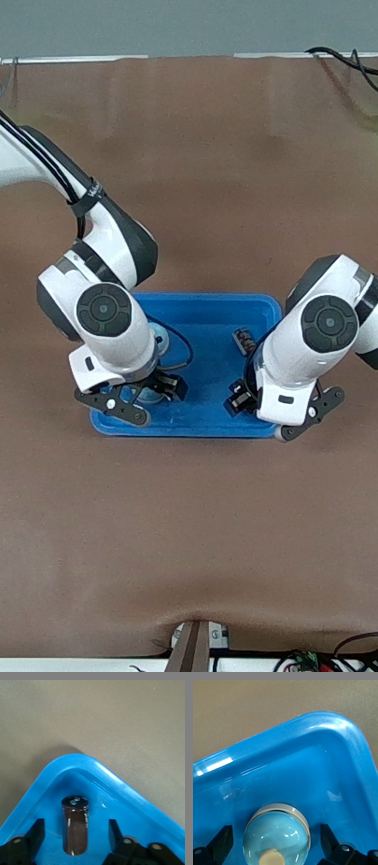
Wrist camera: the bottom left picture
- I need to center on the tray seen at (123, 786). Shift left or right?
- Right.
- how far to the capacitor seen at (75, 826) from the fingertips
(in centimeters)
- ~1.4cm.
